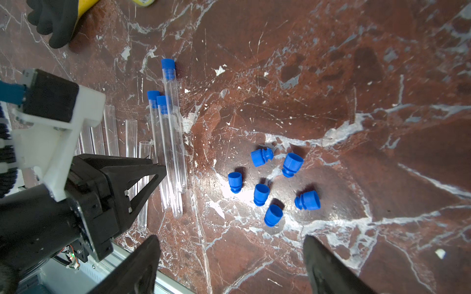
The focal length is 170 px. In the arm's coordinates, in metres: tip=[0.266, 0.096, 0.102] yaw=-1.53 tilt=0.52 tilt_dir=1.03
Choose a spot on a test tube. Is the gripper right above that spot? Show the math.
Test tube: at (167, 62)
Spot straight below the gripper: (268, 181)
Error right in the picture: about -0.122 m
Error up in the picture: about 0.123 m
Picture right, in the arm's axes = (cos(yaw), sin(yaw)) = (cos(-1.53), sin(-1.53)) = (0.041, -0.999)
Picture up, in the arm's axes = (-sin(yaw), cos(yaw)) = (0.999, 0.041)
Move = error right * picture right + error up * picture up = -0.122 * (0.041, -0.999) + 0.123 * (0.999, 0.041) = (0.118, 0.127) m
New position = tip + move = (0.266, 0.096) + (0.118, 0.127) = (0.384, 0.223) m
Distance to move = sqrt(0.118^2 + 0.127^2) = 0.173 m
Lined up (within 0.02 m)? 0.173 >= 0.02, so no
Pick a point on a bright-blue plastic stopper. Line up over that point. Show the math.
Bright-blue plastic stopper: at (262, 190)
Spot straight below the gripper: (268, 181)
Error right in the picture: about -0.003 m
Error up in the picture: about -0.006 m
Picture right, in the arm's axes = (cos(yaw), sin(yaw)) = (cos(-1.53), sin(-1.53)) = (0.041, -0.999)
Picture up, in the arm's axes = (-sin(yaw), cos(yaw)) = (0.999, 0.041)
Move = error right * picture right + error up * picture up = -0.003 * (0.041, -0.999) + (-0.006) * (0.999, 0.041) = (-0.006, 0.003) m
New position = tip + move = (0.266, 0.096) + (-0.006, 0.003) = (0.260, 0.099) m
Distance to move = sqrt((-0.006)^2 + 0.003^2) = 0.007 m
Already lined up (within 0.02 m)? 0.007 < 0.02, so yes
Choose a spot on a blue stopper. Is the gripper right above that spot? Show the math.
Blue stopper: at (293, 160)
Spot straight below the gripper: (268, 181)
Error right in the picture: about 0.025 m
Error up in the picture: about 0.028 m
Picture right, in the arm's axes = (cos(yaw), sin(yaw)) = (cos(-1.53), sin(-1.53)) = (0.041, -0.999)
Picture up, in the arm's axes = (-sin(yaw), cos(yaw)) = (0.999, 0.041)
Move = error right * picture right + error up * picture up = 0.025 * (0.041, -0.999) + 0.028 * (0.999, 0.041) = (0.029, -0.024) m
New position = tip + move = (0.266, 0.096) + (0.029, -0.024) = (0.295, 0.072) m
Distance to move = sqrt(0.029^2 + (-0.024)^2) = 0.038 m
Lined up (within 0.02 m)? 0.038 >= 0.02, so no
